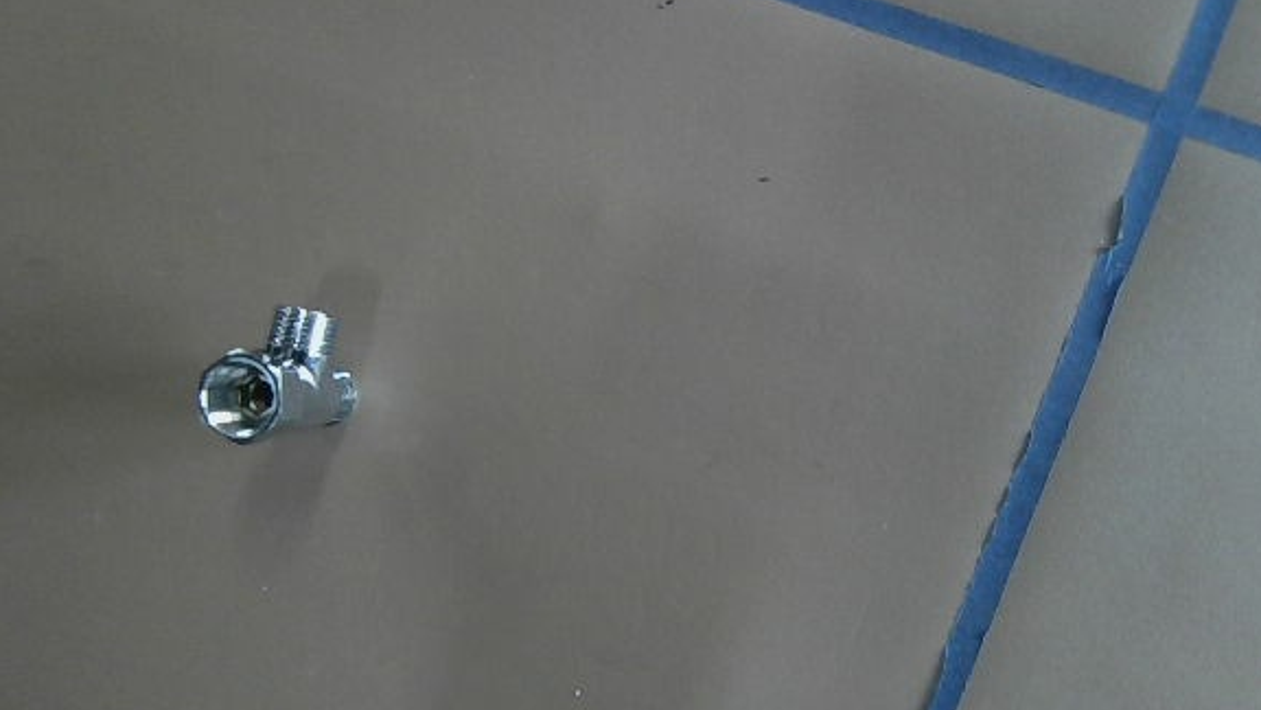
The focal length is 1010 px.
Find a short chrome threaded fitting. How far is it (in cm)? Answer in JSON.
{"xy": [287, 386], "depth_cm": 28.7}
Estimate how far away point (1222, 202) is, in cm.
30.7
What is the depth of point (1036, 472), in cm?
31.2
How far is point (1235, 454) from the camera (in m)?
0.306
